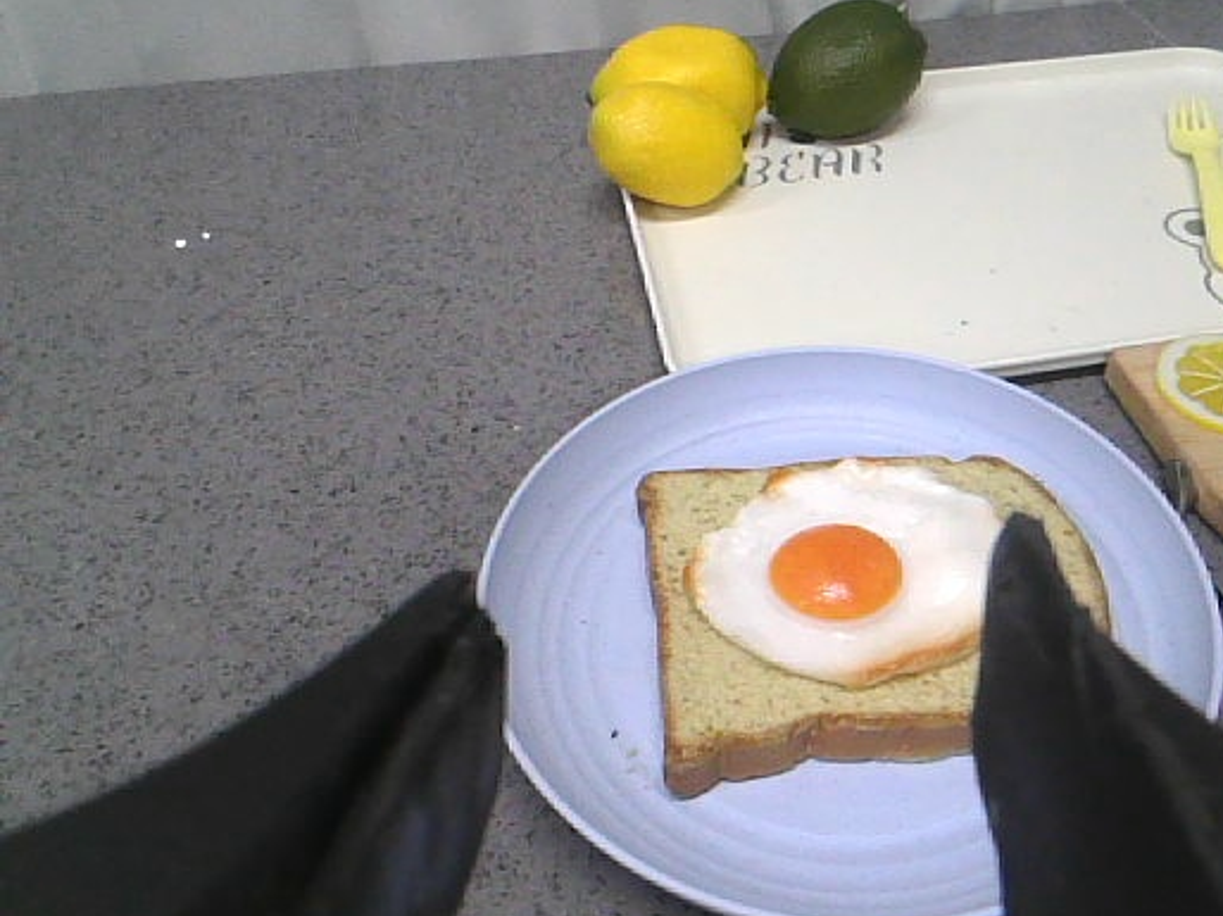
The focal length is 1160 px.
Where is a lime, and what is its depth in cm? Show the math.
Location: (848, 65)
Edge pixels: (788, 128), (903, 14)
Apparent size = √((903 − 788)² + (128 − 14)²) = 162 px
Real size ≈ 8.2 cm
Depth = focal length × real size / apparent size = 1160 × 8.2 / 162 = 58.7 cm
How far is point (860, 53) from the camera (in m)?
0.592
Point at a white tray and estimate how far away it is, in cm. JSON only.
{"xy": [1012, 231], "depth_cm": 56.2}
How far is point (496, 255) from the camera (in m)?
0.551
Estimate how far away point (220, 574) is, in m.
0.400
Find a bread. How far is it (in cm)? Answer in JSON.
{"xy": [743, 719], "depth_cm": 32.7}
